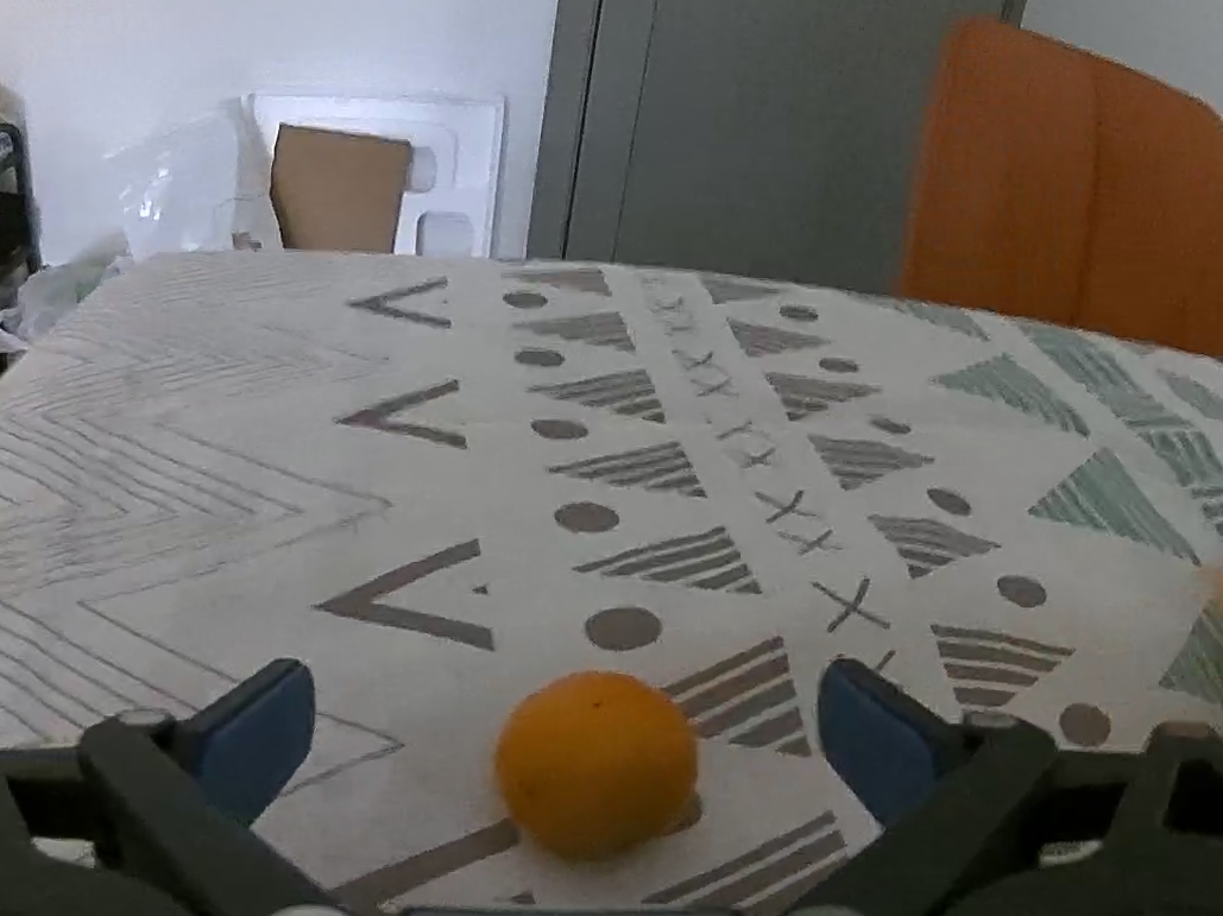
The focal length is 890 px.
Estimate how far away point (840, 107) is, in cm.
149.9
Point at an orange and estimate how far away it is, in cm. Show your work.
Pixel: (594, 759)
Edges: (507, 806), (685, 720)
Size in the image = sqrt((685 - 507)^2 + (806 - 720)^2) = 198 px
Physical size: about 3.8 cm
Depth = focal length * physical size / size in the image = 890 * 3.8 / 198 = 17.1 cm
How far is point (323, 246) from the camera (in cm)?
150.0
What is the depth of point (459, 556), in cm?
23.1
